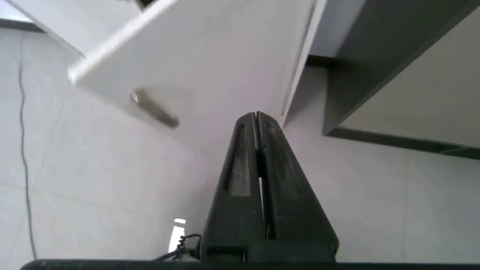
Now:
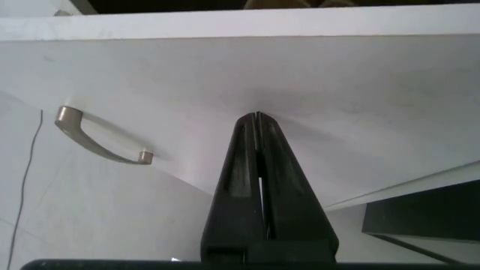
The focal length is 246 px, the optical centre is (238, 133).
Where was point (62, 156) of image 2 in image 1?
[53, 121]
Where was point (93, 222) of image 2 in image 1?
[96, 172]
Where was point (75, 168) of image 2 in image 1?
[68, 129]
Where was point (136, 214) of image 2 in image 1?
[133, 158]
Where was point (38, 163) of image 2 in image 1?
[32, 131]
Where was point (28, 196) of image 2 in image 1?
[30, 160]
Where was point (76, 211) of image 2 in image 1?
[79, 165]
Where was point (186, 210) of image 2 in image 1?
[177, 147]
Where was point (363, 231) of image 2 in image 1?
[324, 136]
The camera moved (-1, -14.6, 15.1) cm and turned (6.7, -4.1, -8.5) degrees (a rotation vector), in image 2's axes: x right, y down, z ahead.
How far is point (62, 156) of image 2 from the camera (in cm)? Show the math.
Same point in image 1: (53, 121)
Lens distortion: small
Corrected for the turn = (53, 121) rotated by (-6.7, 4.1, 8.5) degrees = (81, 125)
Shift in y = 125 - 156 = -31 px
Pixels from centre = 125 - 133 = -8 px
Depth = (focal length * move down - pixels from centre * move ahead) / shift = (246 * (-14.6) - (-8) * 15.1) / (-31) = (-3591.6 - (-120.8)) / (-31) = -3470.8 / (-31) = 112.0 cm
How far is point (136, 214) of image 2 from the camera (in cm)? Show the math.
Same point in image 1: (133, 158)
Lens distortion: small
Corrected for the turn = (133, 158) rotated by (-6.7, 4.1, 8.5) degrees = (147, 172)
Shift in y = 172 - 214 = -42 px
Pixels from centre = 172 - 133 = 39 px
Depth = (focal length * move down - pixels from centre * move ahead) / shift = (246 * (-14.6) - 39 * 15.1) / (-42) = (-3591.6 - 588.9) / (-42) = -4180.5 / (-42) = 99.5 cm
